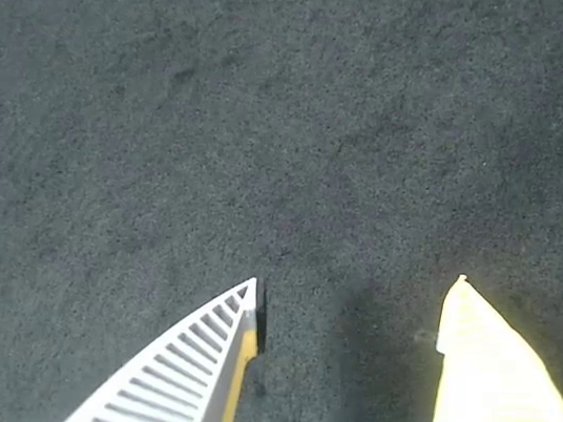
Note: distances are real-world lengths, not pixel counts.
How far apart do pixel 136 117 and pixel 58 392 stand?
102 mm

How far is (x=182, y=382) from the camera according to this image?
0.09 meters

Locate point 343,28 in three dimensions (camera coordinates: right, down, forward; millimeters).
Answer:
(22, -65, 173)

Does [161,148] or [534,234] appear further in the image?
[161,148]

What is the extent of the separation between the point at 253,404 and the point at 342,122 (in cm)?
9.9

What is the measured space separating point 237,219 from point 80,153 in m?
0.07

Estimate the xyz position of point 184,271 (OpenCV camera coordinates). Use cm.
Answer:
(-3.4, 2.1, 16.6)

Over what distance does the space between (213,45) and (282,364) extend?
0.386 feet

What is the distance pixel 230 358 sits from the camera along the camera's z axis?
102 millimetres

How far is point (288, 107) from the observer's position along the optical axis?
0.17 m

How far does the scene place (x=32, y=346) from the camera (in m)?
0.17

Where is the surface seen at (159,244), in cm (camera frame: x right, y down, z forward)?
(-4.3, 1.2, 17.0)

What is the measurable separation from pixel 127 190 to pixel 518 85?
5.48 inches

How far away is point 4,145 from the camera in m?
0.19

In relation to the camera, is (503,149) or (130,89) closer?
(503,149)

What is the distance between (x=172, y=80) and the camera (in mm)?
181

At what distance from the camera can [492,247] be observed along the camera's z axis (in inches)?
5.89

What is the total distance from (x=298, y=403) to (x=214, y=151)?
9.0 cm

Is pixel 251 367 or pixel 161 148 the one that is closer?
pixel 251 367

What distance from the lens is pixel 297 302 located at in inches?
6.18

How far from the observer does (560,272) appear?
14.5cm
